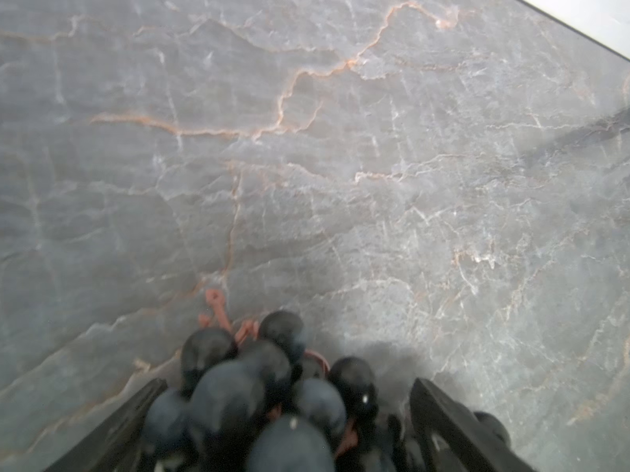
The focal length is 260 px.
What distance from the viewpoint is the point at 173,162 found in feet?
0.358

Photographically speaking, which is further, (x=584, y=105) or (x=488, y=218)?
(x=584, y=105)

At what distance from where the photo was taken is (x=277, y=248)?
12.3 cm

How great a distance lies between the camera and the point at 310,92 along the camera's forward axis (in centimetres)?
14.6

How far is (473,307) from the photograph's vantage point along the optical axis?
0.567 ft

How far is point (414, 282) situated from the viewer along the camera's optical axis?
6.13 inches

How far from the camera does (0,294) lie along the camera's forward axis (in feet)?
0.258

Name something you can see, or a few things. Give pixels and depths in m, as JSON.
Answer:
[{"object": "thin reddish stem", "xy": [216, 305], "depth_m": 0.108}]

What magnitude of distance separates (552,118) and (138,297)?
0.338 m

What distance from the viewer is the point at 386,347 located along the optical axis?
14.0 cm

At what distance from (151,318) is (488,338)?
0.189 metres

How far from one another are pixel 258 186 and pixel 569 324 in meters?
0.247

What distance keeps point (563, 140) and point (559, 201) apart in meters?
0.059

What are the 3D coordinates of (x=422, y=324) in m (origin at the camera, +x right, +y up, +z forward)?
(0.059, -0.046, 0.153)

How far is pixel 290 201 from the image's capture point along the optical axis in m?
0.130

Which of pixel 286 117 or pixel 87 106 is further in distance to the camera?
pixel 286 117

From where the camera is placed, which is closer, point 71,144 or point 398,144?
point 71,144

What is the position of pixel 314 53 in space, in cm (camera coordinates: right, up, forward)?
(-0.1, 9.7, 15.2)
